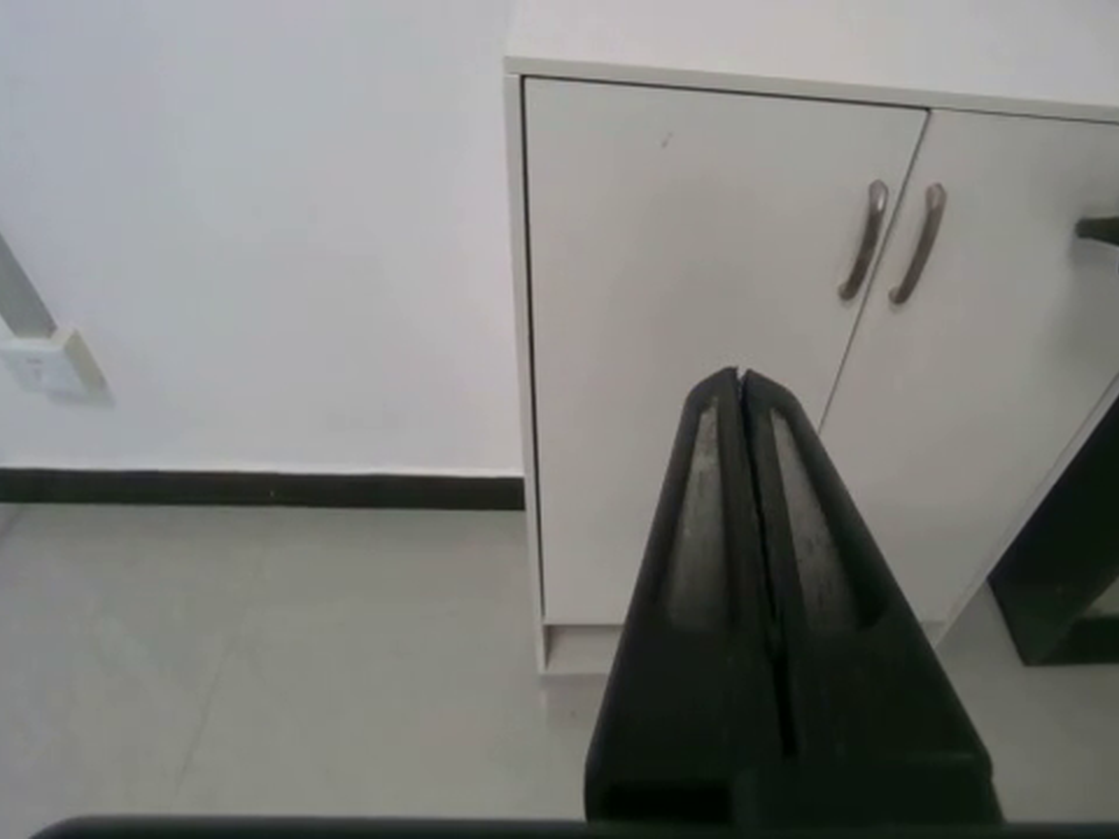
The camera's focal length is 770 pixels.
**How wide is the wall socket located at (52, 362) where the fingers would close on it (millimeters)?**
about 103 mm

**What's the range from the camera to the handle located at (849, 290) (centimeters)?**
about 61.8 cm

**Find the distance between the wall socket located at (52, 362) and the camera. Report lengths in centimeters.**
about 98.5 cm

